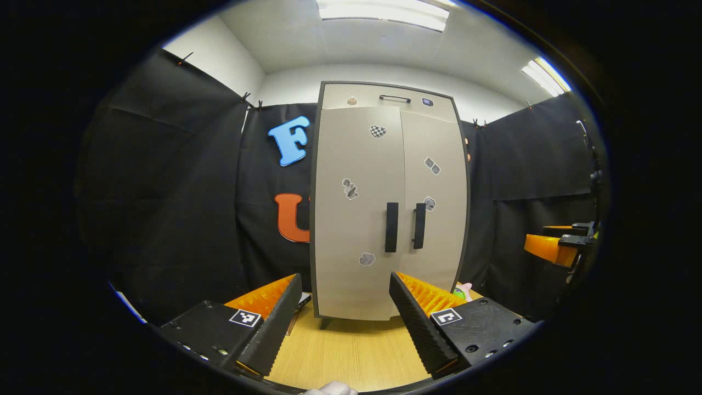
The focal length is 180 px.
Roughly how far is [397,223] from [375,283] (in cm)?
21.5

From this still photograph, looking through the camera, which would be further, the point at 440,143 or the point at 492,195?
the point at 492,195

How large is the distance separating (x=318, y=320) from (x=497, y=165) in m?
1.562

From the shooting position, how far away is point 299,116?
1047 millimetres

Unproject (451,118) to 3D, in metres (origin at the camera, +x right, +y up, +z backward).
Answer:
(0.401, 0.370, -0.536)

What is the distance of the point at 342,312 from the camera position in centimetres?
46.6

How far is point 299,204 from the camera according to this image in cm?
100.9

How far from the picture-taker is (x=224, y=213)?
84.0cm

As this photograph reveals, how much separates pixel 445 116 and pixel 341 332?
41.63 inches

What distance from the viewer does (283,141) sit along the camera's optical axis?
40.92 inches

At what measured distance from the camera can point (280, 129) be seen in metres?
1.035

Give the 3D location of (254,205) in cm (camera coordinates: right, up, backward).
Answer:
(-59.0, -3.3, -97.9)

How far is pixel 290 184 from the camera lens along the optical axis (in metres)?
1.026

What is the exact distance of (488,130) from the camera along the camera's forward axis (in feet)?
3.199

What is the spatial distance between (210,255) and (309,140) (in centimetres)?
99.3

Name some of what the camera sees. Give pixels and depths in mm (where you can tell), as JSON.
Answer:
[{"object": "tall beige shoe cabinet", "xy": [383, 208], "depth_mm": 463}, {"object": "light wooden table", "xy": [351, 357]}]

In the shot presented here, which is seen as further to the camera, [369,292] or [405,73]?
[405,73]

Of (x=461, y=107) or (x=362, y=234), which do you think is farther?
(x=461, y=107)
